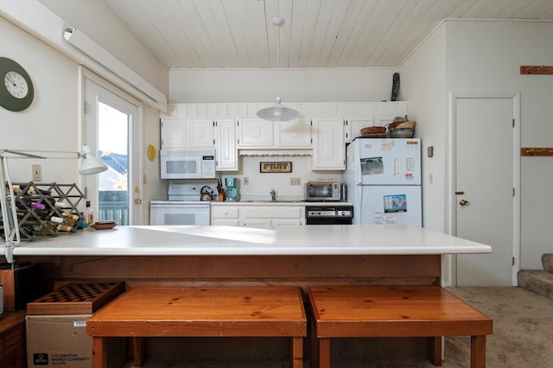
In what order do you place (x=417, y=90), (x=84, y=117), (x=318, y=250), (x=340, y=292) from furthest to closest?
(x=417, y=90) > (x=84, y=117) > (x=340, y=292) > (x=318, y=250)

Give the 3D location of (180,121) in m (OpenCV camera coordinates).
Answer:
(-1.34, -0.87, 3.71)

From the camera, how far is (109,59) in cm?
238

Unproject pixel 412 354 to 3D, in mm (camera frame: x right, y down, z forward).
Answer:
(787, 987, 1542)

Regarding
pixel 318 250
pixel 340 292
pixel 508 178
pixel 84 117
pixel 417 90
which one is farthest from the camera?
pixel 417 90

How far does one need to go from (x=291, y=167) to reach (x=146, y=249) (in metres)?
3.06

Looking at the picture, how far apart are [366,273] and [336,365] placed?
0.55 meters

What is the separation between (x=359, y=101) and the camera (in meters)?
3.91

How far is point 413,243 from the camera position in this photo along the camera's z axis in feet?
3.93

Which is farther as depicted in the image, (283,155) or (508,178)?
(283,155)

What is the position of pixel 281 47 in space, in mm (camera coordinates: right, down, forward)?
(60, -1726, 3383)

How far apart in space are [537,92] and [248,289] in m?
3.52

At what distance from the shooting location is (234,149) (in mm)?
3707

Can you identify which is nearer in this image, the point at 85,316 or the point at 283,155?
the point at 85,316

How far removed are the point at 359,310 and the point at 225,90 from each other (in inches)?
143

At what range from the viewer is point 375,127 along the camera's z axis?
325 centimetres

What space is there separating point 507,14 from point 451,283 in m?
2.80

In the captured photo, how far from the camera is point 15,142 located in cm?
167

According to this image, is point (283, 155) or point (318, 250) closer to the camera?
point (318, 250)

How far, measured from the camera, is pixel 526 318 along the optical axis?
2105 mm

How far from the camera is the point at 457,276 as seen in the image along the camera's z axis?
2.79m

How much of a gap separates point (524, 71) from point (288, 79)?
8.93 ft

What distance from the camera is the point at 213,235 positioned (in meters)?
1.36
